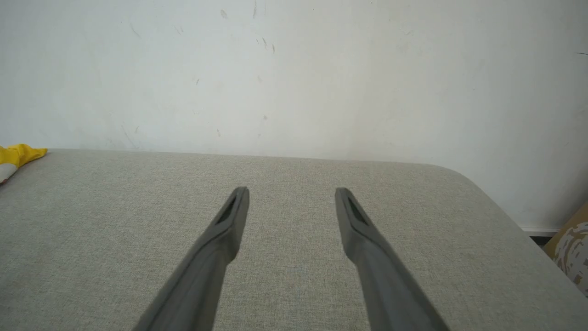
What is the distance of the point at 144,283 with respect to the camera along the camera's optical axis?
0.222 meters

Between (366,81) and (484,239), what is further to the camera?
(366,81)

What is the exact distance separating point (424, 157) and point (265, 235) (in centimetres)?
49.0

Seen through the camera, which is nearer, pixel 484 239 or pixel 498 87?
pixel 484 239

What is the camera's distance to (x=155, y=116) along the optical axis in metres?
0.582

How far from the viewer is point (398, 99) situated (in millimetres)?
509

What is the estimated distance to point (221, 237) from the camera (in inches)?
3.17

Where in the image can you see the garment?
(16,154)

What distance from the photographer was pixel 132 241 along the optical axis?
26.2 centimetres

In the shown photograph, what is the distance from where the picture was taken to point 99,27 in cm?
47.6

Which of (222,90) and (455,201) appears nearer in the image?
(455,201)

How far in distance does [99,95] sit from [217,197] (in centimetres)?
49.4

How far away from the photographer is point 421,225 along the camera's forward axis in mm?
308

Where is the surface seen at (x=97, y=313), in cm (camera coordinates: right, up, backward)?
(-17.8, -13.6, -19.8)

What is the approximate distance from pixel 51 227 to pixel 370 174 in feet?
1.562

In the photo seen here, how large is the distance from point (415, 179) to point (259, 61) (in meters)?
0.397

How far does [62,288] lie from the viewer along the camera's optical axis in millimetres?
213

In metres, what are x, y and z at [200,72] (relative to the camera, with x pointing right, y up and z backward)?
(-0.208, 0.207, -0.514)
